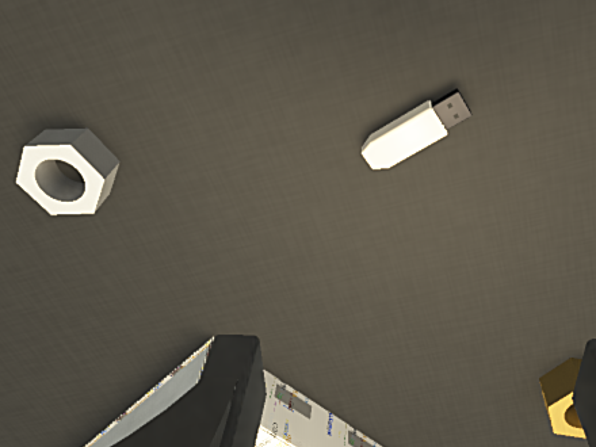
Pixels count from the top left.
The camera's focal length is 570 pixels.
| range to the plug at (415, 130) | 225 millimetres. |
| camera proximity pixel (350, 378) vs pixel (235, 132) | Pixel (235, 132). |
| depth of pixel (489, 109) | 226 millimetres. |
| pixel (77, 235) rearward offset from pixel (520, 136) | 56 millimetres. |
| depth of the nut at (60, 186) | 262 millimetres. |
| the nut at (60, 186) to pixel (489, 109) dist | 187 millimetres. |
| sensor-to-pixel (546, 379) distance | 299 millimetres. |
